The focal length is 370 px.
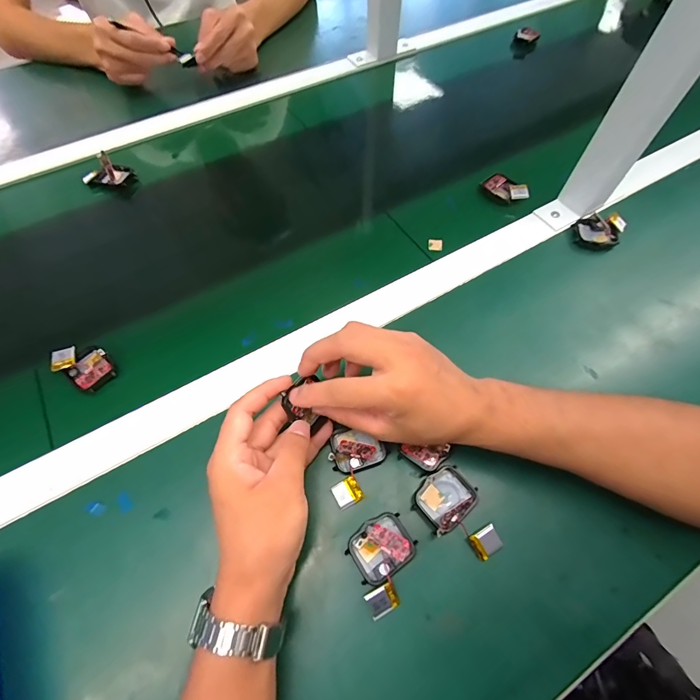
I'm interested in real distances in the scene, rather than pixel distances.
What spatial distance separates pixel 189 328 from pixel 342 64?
23.37 inches

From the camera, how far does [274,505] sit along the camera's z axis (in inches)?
8.95

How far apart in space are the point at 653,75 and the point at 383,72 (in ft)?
1.473

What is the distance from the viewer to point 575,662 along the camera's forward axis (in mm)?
244

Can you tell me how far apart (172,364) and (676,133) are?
123.1 cm

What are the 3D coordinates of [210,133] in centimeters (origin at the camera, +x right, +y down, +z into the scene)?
(-34.4, -53.3, 90.8)

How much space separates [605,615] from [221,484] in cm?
28.4

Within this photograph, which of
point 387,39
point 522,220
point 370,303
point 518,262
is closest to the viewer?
point 518,262

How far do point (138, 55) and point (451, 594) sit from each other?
741mm

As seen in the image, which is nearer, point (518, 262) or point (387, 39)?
point (518, 262)

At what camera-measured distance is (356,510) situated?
291 mm

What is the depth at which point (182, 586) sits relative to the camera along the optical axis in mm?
270

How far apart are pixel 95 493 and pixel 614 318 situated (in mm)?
499

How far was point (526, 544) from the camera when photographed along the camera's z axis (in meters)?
0.281

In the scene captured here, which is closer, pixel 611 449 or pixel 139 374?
pixel 611 449

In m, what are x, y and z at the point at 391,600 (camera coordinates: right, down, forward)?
(0.030, 0.178, 0.262)

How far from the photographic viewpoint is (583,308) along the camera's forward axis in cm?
37.6

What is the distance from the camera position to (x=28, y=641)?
0.252 meters

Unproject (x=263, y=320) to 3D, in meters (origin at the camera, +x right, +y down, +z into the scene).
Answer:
(-0.205, -0.069, 0.872)

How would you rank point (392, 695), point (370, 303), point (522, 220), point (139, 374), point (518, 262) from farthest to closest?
point (139, 374) > point (370, 303) > point (522, 220) > point (518, 262) > point (392, 695)

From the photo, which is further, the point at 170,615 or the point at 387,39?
the point at 387,39

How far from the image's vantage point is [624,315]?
1.219 feet

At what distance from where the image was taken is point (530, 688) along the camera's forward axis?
23.5 cm
